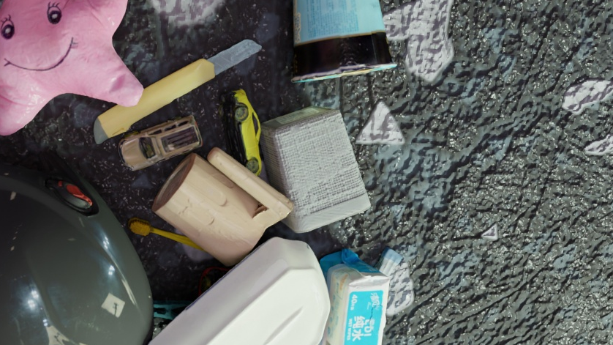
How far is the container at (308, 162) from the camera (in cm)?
74.0
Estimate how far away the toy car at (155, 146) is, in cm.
72.7
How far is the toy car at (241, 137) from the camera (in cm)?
73.8
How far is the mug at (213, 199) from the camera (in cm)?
71.6
